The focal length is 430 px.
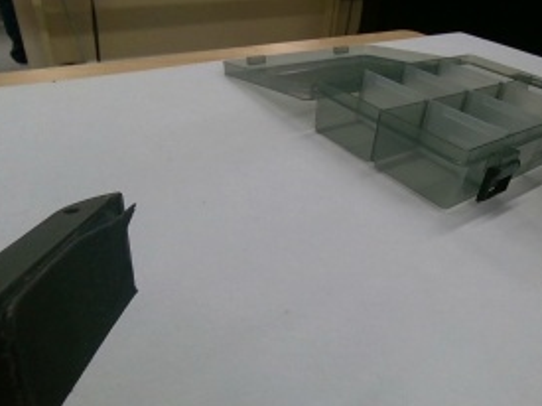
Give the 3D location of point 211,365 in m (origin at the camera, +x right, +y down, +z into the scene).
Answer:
(-0.022, 0.061, 0.162)

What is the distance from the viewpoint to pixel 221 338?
17.2cm

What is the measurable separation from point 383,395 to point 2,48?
9.958ft

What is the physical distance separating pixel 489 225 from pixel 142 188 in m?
0.205

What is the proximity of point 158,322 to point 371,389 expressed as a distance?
88 millimetres

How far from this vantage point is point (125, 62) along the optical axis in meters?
0.501

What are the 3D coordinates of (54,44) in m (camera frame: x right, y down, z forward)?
(-0.701, -0.515, 1.418)

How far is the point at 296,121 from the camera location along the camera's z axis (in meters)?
0.348

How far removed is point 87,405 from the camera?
0.482ft

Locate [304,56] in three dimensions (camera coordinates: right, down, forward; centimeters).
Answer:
(3.9, -16.8, 48.6)

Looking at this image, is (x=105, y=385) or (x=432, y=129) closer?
(x=105, y=385)

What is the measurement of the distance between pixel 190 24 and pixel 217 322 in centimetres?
162.7

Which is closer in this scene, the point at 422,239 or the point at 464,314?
the point at 464,314

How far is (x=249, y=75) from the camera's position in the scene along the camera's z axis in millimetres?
407

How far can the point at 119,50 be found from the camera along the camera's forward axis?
1537 mm

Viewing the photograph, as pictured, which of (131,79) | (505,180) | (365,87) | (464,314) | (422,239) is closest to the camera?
(464,314)

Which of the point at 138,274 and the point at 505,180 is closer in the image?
the point at 138,274

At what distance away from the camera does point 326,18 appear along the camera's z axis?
6.194 ft

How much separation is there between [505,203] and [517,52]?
0.443 meters

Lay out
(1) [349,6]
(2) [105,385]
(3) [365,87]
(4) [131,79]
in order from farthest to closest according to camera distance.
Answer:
(1) [349,6] > (4) [131,79] > (3) [365,87] > (2) [105,385]

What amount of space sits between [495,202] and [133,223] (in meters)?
0.220

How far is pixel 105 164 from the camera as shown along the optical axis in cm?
27.3

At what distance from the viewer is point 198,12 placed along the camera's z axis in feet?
5.256
